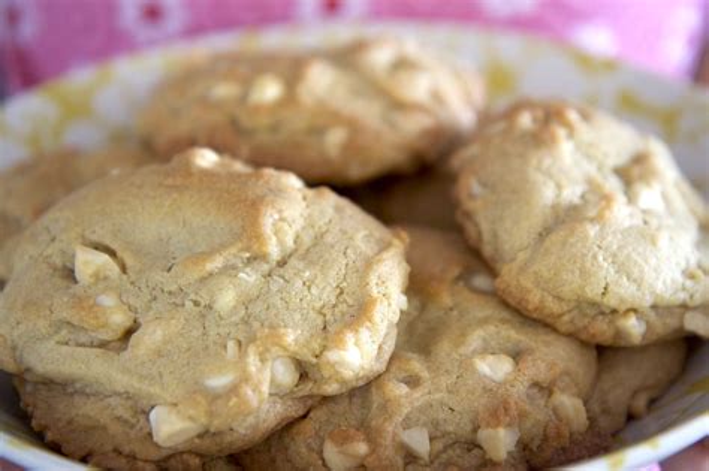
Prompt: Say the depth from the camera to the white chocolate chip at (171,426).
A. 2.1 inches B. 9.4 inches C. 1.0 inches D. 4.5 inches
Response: B. 9.4 inches

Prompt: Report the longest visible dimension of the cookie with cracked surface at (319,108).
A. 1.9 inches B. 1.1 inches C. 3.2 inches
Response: C. 3.2 inches

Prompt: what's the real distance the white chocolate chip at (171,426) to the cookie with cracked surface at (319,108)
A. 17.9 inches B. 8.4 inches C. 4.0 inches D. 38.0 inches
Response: C. 4.0 inches

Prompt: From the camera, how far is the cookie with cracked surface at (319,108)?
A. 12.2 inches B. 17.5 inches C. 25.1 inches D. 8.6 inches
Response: A. 12.2 inches

